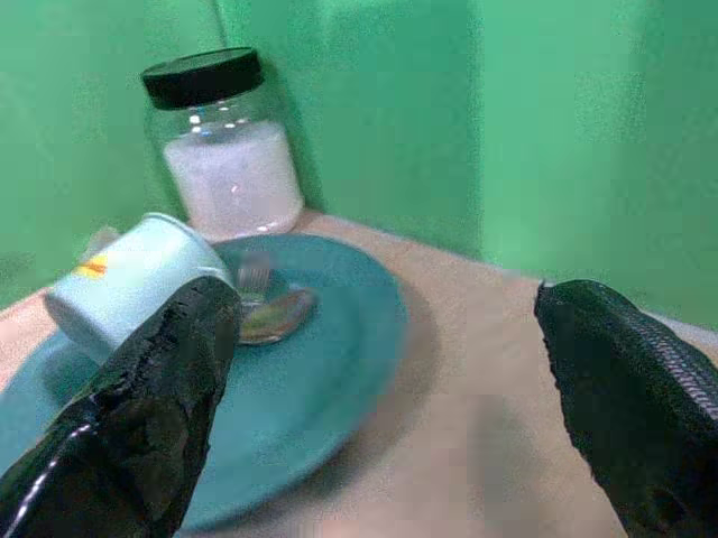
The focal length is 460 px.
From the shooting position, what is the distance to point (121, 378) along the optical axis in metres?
0.064

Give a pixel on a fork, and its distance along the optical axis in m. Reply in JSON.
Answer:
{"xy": [256, 270], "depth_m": 0.324}

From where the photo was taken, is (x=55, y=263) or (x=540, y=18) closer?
(x=540, y=18)

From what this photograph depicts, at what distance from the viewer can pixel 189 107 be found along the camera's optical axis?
1.063 ft

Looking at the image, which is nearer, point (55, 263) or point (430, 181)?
point (430, 181)

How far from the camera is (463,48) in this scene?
24.6cm

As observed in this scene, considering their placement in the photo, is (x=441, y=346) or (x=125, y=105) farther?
(x=125, y=105)

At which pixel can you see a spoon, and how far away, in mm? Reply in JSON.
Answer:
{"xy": [274, 316], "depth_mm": 282}

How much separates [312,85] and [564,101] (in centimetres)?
19.9

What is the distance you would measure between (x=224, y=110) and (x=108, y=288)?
0.164 metres

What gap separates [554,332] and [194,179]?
325 mm

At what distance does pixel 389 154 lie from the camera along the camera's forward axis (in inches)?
12.77

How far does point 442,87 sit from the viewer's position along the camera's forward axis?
268 mm

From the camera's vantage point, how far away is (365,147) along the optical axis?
1.116 ft

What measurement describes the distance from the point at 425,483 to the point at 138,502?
0.153m

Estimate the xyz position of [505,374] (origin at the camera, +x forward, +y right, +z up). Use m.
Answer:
(0.231, 0.074, -0.056)

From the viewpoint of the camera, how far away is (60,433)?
0.056 m

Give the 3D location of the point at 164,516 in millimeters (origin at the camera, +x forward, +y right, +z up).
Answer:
(69, -29, -38)

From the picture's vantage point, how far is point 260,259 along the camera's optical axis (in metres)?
0.332
